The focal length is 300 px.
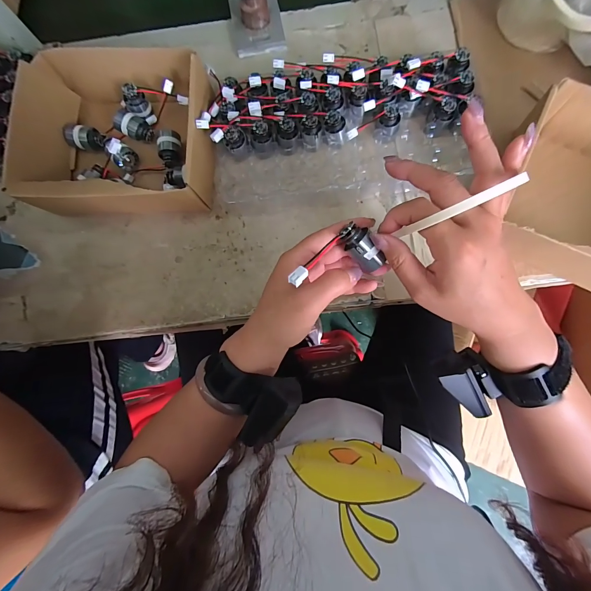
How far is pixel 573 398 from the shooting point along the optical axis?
0.24 meters

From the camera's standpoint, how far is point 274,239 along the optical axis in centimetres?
38.8

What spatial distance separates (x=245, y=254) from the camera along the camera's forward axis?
38.8 centimetres

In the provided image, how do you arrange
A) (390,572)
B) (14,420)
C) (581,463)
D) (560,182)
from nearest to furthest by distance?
(390,572) → (581,463) → (14,420) → (560,182)

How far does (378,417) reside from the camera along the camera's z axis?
0.41 m

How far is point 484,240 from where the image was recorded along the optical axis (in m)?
0.20

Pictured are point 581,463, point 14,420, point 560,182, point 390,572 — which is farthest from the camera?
point 560,182

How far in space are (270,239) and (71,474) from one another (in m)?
0.35

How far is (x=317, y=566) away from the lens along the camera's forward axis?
0.19m

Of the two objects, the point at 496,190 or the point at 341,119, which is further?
the point at 341,119

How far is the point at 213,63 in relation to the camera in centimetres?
42.0

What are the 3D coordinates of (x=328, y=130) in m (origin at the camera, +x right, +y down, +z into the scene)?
(0.042, -0.208, 0.372)

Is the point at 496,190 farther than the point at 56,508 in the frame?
No

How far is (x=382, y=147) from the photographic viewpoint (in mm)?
383

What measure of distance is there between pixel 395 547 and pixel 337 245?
22.4 centimetres

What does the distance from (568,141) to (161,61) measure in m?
0.51

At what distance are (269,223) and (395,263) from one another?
0.20 m

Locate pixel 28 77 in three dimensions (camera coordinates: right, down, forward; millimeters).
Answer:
(-316, -261, 367)

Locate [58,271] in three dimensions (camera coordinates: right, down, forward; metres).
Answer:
(-0.304, -0.032, 0.405)

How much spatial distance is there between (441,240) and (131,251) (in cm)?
37.3

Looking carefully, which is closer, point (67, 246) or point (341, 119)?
point (341, 119)

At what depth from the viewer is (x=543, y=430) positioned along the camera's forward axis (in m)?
0.25

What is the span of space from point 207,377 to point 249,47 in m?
0.45
